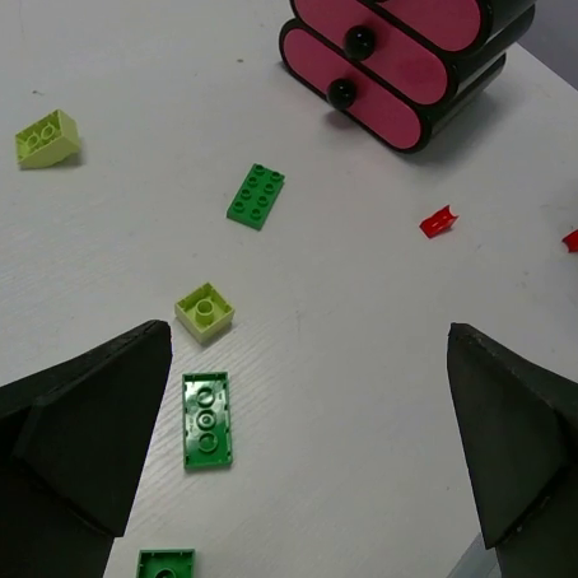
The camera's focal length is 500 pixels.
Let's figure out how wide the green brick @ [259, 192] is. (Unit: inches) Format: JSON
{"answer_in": 1.3}
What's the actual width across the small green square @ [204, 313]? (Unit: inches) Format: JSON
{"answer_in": 1.4}
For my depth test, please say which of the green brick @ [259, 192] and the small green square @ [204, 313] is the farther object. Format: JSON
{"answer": "green brick"}
